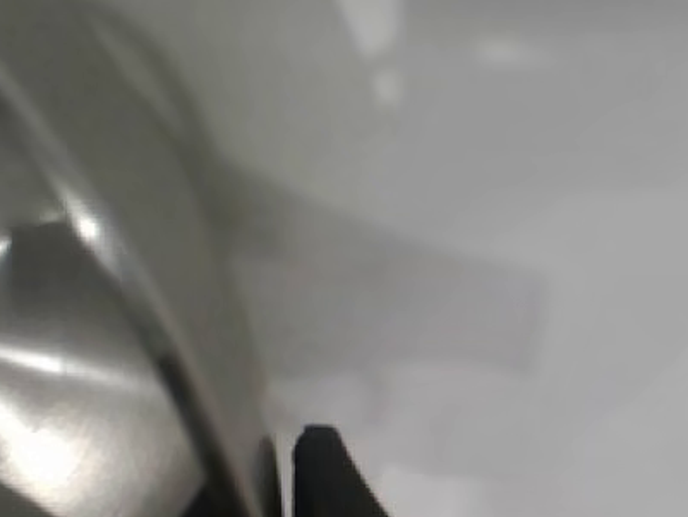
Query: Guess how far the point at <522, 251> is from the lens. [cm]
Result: Around 19.9 centimetres.
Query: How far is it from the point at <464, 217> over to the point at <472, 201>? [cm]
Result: I get 0.4 centimetres.
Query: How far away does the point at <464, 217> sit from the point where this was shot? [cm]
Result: 19.9 centimetres.
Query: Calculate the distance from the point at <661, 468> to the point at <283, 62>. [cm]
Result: 12.7 centimetres or so.
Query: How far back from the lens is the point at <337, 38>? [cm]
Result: The camera is 19.2 centimetres from the point at <337, 38>.
